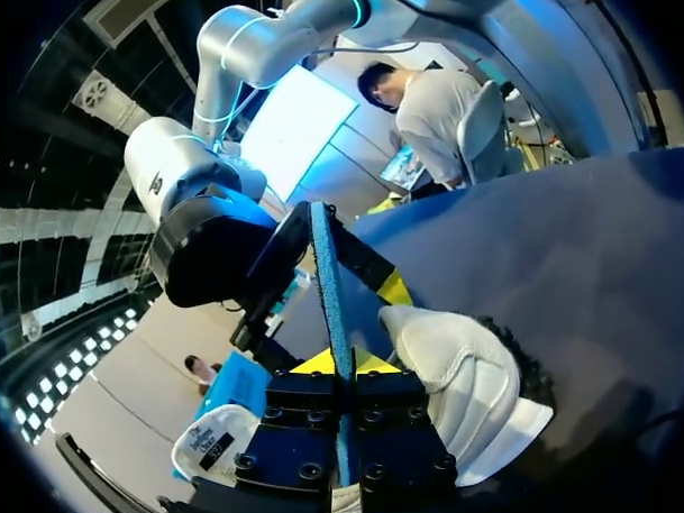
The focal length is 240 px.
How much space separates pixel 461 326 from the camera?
93 millimetres

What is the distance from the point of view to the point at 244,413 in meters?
0.124

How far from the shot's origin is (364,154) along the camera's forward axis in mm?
1854

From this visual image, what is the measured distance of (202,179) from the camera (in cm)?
17.1

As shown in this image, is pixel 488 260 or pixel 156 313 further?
pixel 156 313

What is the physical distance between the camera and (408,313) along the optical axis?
10.0 cm

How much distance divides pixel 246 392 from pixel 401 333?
1.949ft

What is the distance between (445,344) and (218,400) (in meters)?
0.537

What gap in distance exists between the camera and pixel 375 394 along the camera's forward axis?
69mm

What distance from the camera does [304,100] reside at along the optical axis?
1.522 meters

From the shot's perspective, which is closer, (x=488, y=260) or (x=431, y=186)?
(x=488, y=260)

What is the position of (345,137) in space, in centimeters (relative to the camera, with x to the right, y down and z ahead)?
(2.4, -98.3, 179.1)

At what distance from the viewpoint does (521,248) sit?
0.621 ft

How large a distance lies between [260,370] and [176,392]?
1.881 metres

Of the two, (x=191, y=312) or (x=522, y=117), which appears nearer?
(x=522, y=117)

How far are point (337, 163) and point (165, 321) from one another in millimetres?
2424

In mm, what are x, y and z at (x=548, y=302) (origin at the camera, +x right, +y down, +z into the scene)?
(162, 36, 132)

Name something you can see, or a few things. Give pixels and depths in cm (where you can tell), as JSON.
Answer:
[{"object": "blue underside", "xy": [327, 286]}, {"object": "shoe", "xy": [472, 375], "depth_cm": 7.8}]
